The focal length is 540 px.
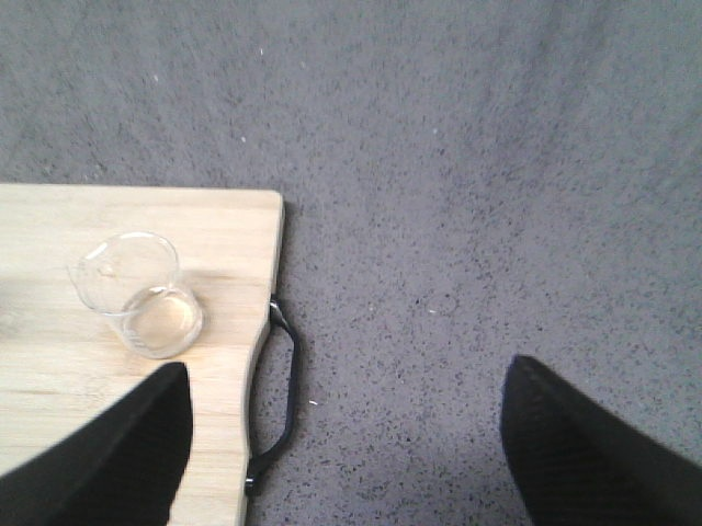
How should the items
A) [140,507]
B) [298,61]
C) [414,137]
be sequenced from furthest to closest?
[298,61], [414,137], [140,507]

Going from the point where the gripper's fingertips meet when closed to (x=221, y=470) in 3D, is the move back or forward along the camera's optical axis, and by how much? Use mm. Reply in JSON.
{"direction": "forward", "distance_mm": 155}

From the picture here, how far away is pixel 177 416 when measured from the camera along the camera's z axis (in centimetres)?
10.3

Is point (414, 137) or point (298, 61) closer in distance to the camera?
point (414, 137)

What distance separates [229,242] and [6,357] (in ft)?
0.462

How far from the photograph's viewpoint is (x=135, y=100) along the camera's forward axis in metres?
0.458

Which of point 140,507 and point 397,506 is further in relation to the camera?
point 397,506

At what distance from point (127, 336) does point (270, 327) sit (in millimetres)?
80

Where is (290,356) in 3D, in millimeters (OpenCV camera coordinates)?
(-39, 64, 326)

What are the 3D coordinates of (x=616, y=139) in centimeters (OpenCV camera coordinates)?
(20.8, -8.9, 43.0)

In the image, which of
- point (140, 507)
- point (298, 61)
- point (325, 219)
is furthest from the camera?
point (298, 61)

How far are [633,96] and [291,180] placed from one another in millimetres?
298

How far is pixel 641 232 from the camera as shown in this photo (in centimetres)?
37.8

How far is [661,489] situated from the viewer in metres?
0.068

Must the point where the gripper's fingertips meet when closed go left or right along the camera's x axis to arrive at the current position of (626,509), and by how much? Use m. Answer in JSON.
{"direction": "right", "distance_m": 0.035}

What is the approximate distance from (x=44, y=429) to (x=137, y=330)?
0.218ft

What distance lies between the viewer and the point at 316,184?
1.328 ft

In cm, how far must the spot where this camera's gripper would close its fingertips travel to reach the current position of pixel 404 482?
19.3

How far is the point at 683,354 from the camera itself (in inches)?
12.85

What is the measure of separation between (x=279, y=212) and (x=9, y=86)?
290mm

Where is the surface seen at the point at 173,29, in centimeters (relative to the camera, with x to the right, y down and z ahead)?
(-17.2, -21.1, 51.3)

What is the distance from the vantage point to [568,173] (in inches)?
16.12

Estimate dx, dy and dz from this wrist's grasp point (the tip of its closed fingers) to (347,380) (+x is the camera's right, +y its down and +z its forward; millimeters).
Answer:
(-5, 45, 200)

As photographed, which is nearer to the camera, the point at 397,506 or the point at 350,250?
the point at 397,506

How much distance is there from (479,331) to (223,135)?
0.833 ft

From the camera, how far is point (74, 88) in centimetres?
46.6

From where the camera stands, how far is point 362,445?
11.68 inches
